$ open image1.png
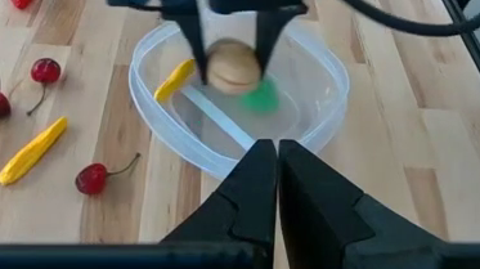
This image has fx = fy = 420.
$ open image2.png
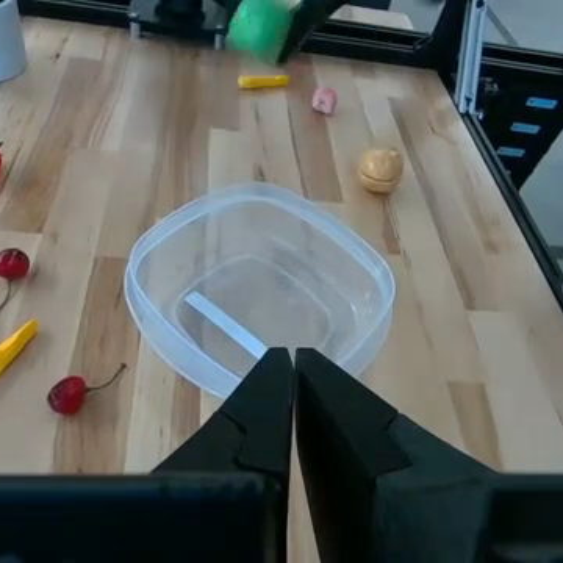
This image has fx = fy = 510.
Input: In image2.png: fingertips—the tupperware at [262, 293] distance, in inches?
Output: Approximately 11.8 inches.
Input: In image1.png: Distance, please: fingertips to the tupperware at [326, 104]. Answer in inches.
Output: The gap is 12.1 inches.
